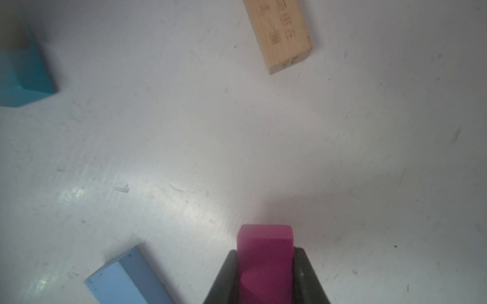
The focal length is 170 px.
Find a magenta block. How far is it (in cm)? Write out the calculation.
Position in the image: (264, 242)
Endpoints: (238, 264), (292, 264)
Size in the image = 292 − 238 = 54 px
Physical size ≈ 2.5 cm
Distance from the camera = focal length × physical size / size in the image = 170 × 2.5 / 54 = 7.9 cm
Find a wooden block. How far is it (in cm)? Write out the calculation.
Position in the image: (278, 22)
Endpoints: (256, 37), (304, 21)
Size in the image = √((304 − 256)² + (37 − 21)²) = 51 px
Physical size ≈ 2.4 cm
Distance from the camera = focal length × physical size / size in the image = 170 × 2.4 / 51 = 8.0 cm
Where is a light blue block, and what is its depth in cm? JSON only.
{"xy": [124, 282], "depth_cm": 10.1}
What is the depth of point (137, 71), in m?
0.099
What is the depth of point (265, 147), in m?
0.107
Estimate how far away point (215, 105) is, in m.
0.103
